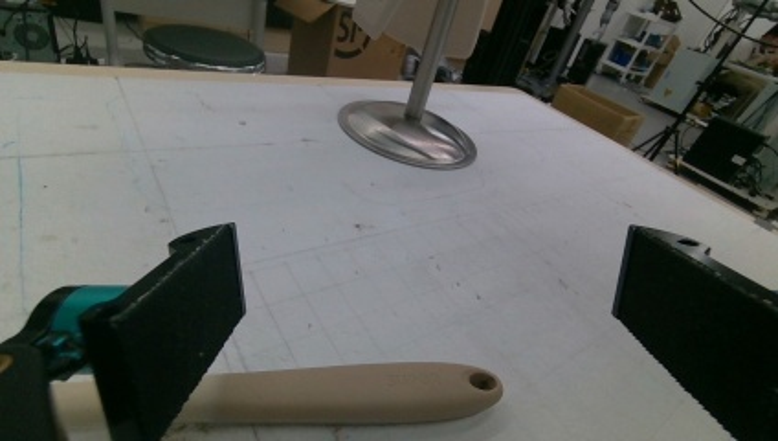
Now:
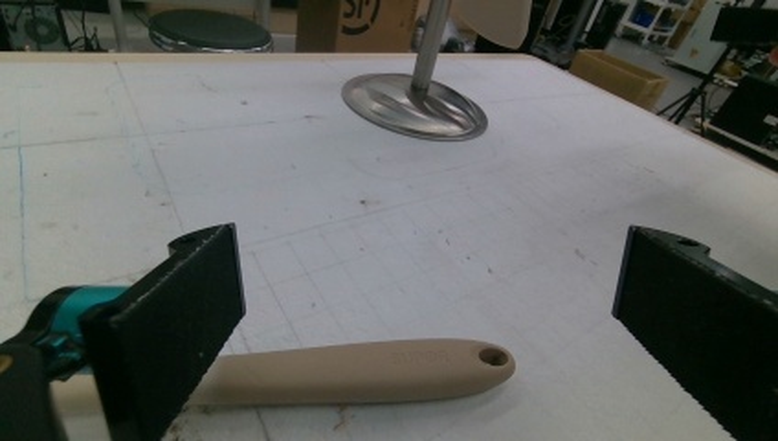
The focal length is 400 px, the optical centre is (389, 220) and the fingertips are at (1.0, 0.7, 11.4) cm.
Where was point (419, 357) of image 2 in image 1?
[412, 379]
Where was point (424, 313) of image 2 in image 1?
[416, 336]
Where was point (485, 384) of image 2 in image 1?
[474, 408]
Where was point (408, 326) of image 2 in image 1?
[400, 349]
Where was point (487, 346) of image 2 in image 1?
[476, 370]
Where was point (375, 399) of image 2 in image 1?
[369, 420]
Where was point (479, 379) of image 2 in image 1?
[469, 403]
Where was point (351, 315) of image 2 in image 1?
[346, 336]
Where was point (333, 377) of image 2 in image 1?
[329, 397]
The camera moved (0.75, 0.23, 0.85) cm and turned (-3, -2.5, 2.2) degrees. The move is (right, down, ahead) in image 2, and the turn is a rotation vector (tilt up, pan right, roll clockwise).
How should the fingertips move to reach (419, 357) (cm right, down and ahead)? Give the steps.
In image 1: (412, 379)
Lens distortion: small
Without the rotation = (412, 379) rotated by (3, 2.5, -2.2) degrees = (435, 354)
Disparity in x = 435 - 419 = 16 px
Pixels from centre = 435 - 389 = 46 px
Depth = (focal length * move right - pixels from centre * move ahead) / disparity = (400 * 0.75 - 46 * 0.85) / 16 = (300 - 39.1) / 16 = 260.9 / 16 = 16.3 cm
Right of the camera = (x - centre x) * depth / focal length = (419 - 389) * 16.3 / 400 = 1.2 cm
Down from the camera = (y - centre y) * depth / focal length = (357 - 220) * 16.3 / 400 = 5.6 cm
From the fingertips = (right, down, depth) - fingertips = (1.2, 5.6, 16.3) - (1.0, 0.7, 11.4) = (0.2, 4.9, 4.9) cm
Between the fingers? no
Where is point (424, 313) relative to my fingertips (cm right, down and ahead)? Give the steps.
In image 1: (416, 336)
Lens distortion: small
Without the rotation = (416, 336) rotated by (3, 2.5, -2.2) degrees = (437, 313)
Disparity in x = 437 - 424 = 13 px
Pixels from centre = 437 - 389 = 48 px
Depth = (focal length * move right - pixels from centre * move ahead) / disparity = (400 * 0.75 - 48 * 0.85) / 13 = (300 - 40.8) / 13 = 259.2 / 13 = 19.9 cm
Right of the camera = (x - centre x) * depth / focal length = (424 - 389) * 19.9 / 400 = 1.7 cm
Down from the camera = (y - centre y) * depth / focal length = (313 - 220) * 19.9 / 400 = 4.6 cm
From the fingertips = (right, down, depth) - fingertips = (1.7, 4.6, 19.9) - (1.0, 0.7, 11.4) = (0.7, 3.9, 8.5) cm
Between the fingers? no
